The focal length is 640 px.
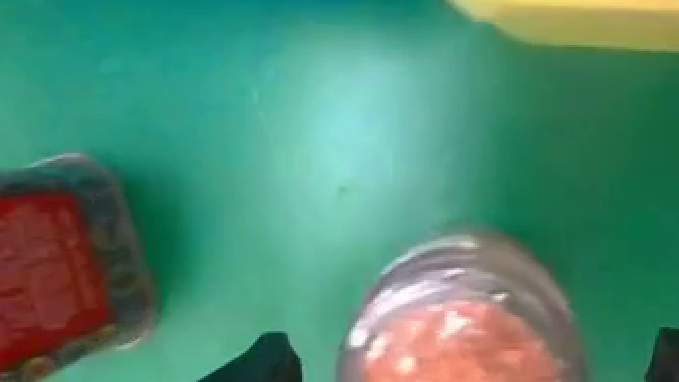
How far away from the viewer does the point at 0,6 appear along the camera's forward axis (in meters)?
0.163

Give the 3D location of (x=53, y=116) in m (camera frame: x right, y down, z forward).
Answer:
(-0.067, -0.017, 0.161)

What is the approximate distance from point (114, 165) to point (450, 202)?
3.14 inches

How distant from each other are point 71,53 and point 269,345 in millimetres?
96

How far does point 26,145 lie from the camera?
0.162 m

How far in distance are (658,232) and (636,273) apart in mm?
10

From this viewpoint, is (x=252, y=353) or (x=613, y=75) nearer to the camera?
(x=252, y=353)

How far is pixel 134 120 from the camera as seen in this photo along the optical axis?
6.20 inches

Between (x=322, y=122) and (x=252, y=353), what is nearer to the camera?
(x=252, y=353)

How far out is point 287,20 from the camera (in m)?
0.150

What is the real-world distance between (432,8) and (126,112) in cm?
7.5

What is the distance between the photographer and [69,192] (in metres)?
0.145

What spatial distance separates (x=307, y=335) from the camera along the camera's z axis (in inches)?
5.97

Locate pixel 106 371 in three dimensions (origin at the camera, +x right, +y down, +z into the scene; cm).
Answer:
(-5.8, 4.5, 16.2)

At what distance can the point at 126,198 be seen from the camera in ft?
0.521

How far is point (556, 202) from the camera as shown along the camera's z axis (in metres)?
0.140

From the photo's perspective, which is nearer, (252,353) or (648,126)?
(252,353)
